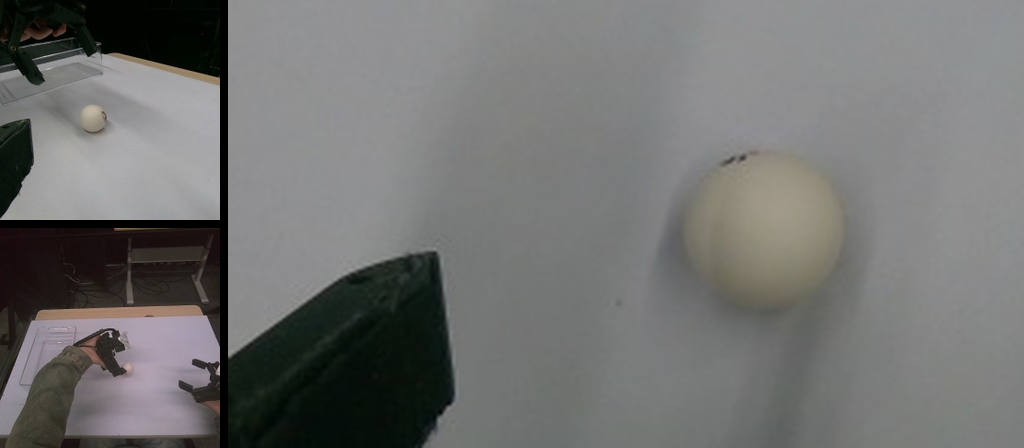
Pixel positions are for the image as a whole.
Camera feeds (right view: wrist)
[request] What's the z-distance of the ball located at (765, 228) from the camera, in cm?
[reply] 15 cm
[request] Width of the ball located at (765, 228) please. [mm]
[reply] 40 mm
